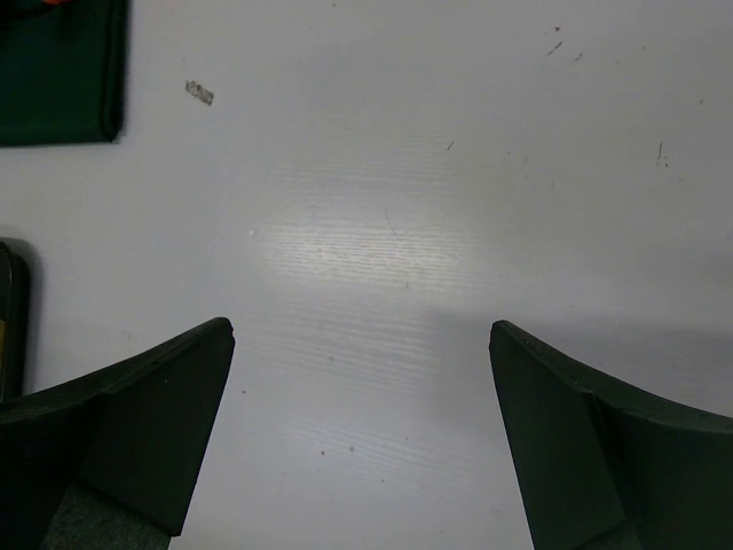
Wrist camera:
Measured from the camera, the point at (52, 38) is 15.3 inches away.
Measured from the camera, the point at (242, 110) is 13.2 inches away.
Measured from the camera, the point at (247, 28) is 13.1 inches away.
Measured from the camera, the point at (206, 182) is 13.6 inches away.
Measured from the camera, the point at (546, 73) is 10.4 inches away.
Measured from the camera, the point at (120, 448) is 3.5 inches away.
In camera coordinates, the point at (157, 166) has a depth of 14.2 inches.
